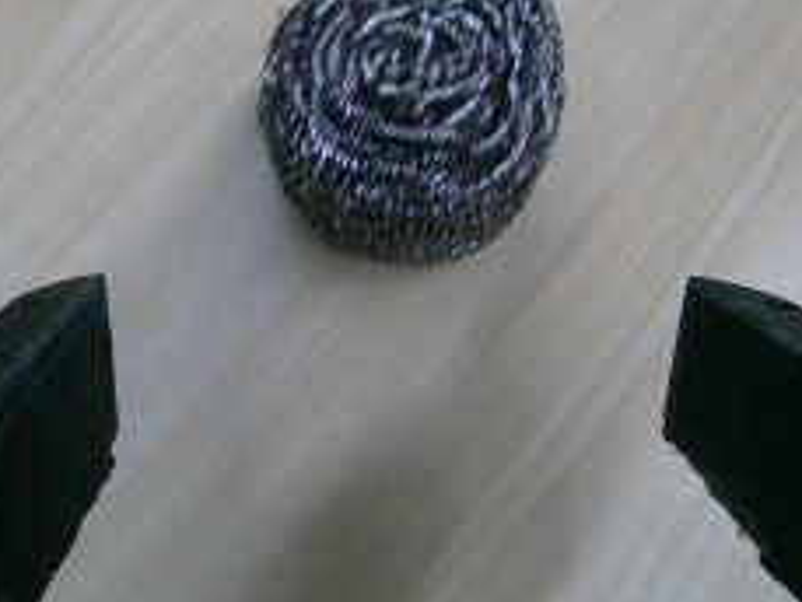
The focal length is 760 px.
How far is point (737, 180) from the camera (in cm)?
16.4
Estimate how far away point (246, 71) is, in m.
0.180
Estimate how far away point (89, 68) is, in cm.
18.3
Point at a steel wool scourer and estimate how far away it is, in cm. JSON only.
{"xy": [415, 99], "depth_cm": 13.0}
